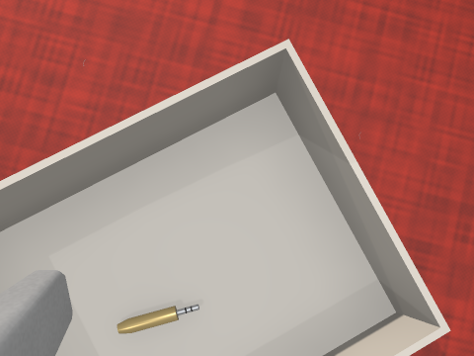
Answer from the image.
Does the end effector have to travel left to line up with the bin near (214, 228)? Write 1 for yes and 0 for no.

1

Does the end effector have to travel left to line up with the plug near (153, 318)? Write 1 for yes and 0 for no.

1

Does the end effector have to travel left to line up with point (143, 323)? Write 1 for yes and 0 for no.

1

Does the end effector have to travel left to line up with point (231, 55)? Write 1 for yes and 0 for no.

1

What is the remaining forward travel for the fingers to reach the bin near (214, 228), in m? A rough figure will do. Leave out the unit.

0.24

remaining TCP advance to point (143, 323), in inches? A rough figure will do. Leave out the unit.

8

